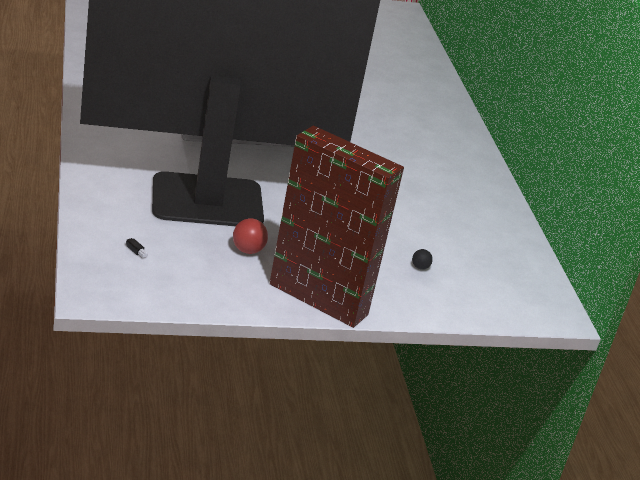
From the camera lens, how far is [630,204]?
2194 millimetres

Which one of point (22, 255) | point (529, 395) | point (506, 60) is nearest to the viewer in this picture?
point (529, 395)

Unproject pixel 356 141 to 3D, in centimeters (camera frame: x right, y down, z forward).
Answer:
(8.3, -22.3, 276.0)

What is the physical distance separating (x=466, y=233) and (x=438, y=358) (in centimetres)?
75.0

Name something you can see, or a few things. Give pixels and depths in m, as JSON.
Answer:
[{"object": "monitor", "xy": [224, 84], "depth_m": 2.268}, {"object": "ball", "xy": [422, 259], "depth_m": 2.345}]

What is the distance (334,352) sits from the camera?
11.533 feet

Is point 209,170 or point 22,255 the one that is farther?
point 22,255

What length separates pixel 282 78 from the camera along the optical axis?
230.2 cm

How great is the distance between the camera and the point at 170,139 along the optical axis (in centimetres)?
262.3

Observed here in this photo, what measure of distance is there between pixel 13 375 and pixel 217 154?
3.834 ft

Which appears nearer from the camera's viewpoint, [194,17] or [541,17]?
[194,17]

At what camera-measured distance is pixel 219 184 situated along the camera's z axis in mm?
2389

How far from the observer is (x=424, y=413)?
10.751 feet

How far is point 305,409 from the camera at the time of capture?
10.790 feet

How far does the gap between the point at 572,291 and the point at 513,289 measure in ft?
0.409

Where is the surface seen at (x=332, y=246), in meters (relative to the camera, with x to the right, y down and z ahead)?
(0.022, 0.011, 2.127)

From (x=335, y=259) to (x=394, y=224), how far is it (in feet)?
1.260

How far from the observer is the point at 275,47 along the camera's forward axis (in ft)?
7.431
